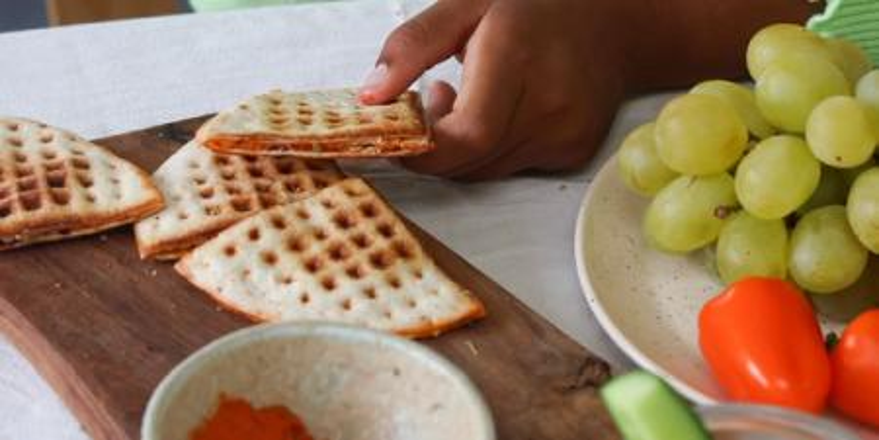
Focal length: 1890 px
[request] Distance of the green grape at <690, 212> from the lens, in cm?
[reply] 62.5 cm
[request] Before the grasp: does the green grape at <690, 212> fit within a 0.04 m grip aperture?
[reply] yes
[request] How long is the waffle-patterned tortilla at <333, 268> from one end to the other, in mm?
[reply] 98 mm
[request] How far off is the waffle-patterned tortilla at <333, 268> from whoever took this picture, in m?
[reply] 0.615 m
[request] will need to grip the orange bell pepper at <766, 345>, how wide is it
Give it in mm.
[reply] 35 mm
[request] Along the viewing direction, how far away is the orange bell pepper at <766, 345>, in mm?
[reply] 563 mm
